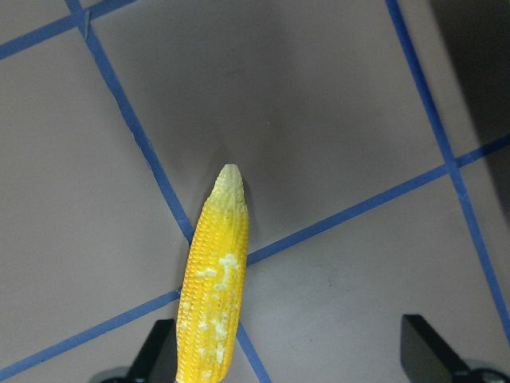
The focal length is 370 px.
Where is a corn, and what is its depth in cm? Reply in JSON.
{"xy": [211, 294], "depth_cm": 28.3}
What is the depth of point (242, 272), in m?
0.298
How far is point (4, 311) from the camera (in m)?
0.316
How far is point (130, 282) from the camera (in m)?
0.323
